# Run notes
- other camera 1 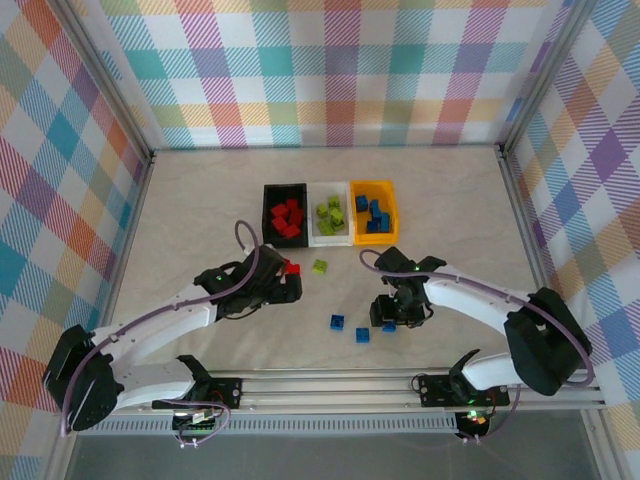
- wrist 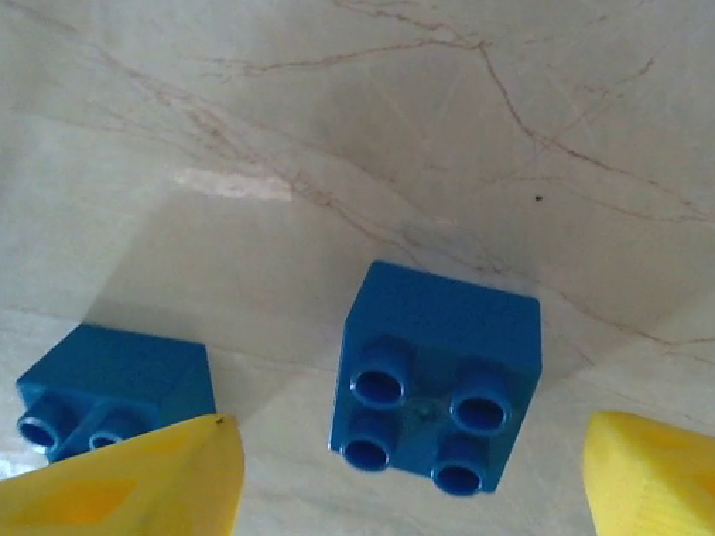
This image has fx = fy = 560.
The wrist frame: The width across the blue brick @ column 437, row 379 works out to 3 cm.
